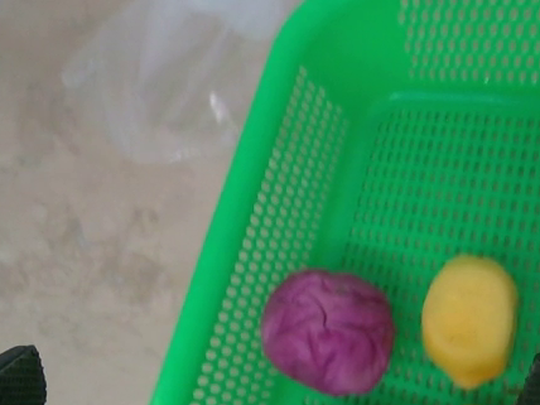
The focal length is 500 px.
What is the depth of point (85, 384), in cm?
40.5
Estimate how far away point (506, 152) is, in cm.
32.3
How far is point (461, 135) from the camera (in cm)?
34.0
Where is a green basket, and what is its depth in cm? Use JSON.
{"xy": [400, 149], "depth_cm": 35.5}
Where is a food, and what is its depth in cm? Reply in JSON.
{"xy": [471, 300], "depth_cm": 26.0}
